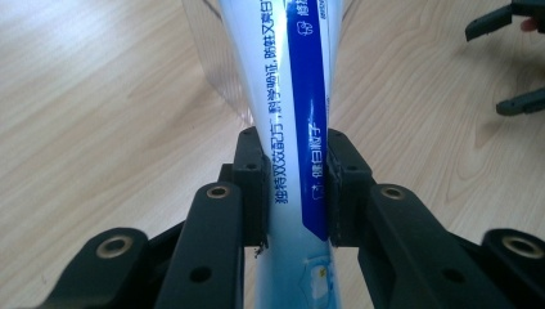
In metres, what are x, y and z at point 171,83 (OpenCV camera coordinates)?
(-0.100, -0.071, 0.275)

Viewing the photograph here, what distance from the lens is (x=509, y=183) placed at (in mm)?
264

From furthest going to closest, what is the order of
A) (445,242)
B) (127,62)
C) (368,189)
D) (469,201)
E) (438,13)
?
(438,13), (127,62), (469,201), (368,189), (445,242)

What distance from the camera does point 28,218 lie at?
0.714 feet

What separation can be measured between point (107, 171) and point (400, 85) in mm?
298

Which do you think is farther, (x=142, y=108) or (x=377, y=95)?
(x=377, y=95)

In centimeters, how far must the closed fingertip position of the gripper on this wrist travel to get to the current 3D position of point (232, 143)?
15.3

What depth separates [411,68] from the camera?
1.012 ft

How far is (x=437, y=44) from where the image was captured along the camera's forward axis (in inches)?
12.84

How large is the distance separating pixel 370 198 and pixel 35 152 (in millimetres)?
282

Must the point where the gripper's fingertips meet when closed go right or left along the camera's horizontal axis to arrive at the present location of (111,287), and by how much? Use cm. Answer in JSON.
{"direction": "left", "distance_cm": 3.9}

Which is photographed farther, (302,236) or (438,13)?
(438,13)

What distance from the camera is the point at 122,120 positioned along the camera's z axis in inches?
10.08

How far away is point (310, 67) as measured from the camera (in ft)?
0.289

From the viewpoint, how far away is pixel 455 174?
0.863 feet

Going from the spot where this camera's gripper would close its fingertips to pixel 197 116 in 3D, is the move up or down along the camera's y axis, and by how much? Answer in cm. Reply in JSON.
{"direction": "up", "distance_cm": 3.8}

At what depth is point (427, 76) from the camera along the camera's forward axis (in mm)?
306

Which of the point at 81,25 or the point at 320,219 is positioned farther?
the point at 81,25

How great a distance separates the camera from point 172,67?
283mm

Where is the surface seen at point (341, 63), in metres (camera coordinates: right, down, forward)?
(0.075, -0.099, 0.303)

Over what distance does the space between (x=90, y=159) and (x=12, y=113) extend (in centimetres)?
8.7

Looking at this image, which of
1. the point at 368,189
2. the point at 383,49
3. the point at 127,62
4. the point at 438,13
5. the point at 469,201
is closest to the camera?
the point at 368,189

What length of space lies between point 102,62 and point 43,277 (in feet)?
0.646

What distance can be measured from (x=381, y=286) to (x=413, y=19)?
0.362 metres

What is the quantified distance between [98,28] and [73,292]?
1.077 ft

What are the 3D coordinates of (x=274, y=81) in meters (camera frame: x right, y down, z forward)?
(0.001, -0.023, 0.088)

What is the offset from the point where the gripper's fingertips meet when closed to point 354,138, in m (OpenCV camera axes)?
(0.068, -0.018, 0.157)
